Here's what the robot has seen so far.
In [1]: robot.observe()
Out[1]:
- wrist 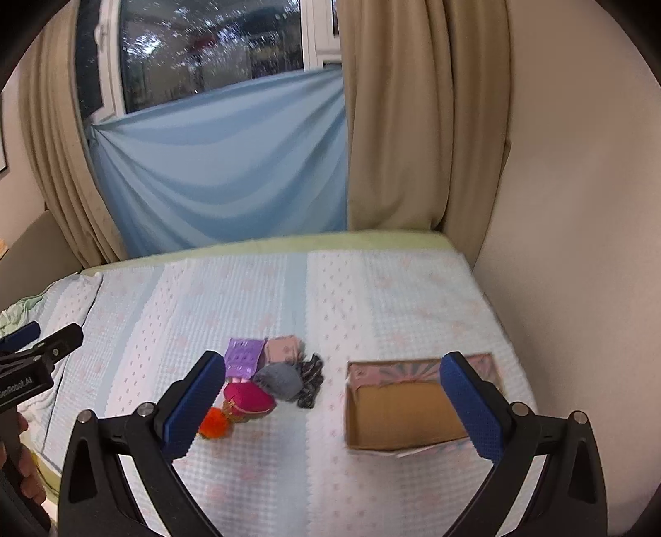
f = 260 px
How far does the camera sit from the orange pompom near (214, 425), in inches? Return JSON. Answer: {"result_in": 14.9}
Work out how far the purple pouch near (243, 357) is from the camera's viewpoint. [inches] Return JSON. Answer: {"result_in": 20.0}
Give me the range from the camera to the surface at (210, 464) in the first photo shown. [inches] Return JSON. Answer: {"result_in": 13.5}
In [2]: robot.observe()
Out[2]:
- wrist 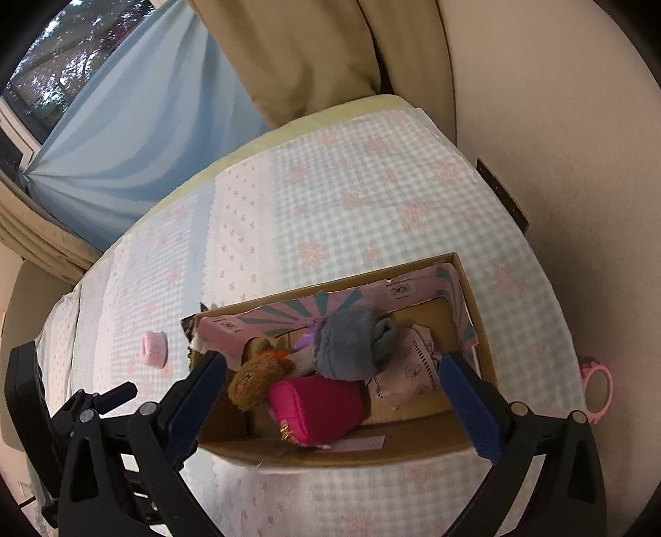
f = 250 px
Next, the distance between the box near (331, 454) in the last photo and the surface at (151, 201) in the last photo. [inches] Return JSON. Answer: {"result_in": 44.0}
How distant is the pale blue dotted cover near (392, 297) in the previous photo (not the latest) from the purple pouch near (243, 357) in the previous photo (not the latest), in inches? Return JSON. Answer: {"result_in": 15.6}
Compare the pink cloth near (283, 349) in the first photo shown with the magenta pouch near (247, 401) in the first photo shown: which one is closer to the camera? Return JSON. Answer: {"result": "magenta pouch"}
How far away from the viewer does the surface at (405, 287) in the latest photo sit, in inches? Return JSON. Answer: {"result_in": 9.3}
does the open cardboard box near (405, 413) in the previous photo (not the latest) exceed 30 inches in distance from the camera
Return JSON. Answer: {"result": false}
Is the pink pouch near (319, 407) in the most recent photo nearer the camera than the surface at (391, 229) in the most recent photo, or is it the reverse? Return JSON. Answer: {"result": "pink pouch near (319, 407) in the most recent photo"}
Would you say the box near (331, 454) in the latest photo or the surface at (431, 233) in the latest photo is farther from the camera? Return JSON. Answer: {"result": "surface at (431, 233) in the latest photo"}
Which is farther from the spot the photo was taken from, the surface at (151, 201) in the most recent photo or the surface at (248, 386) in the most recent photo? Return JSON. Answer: {"result": "surface at (151, 201) in the most recent photo"}
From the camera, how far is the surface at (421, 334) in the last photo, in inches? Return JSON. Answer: {"result_in": 9.6}
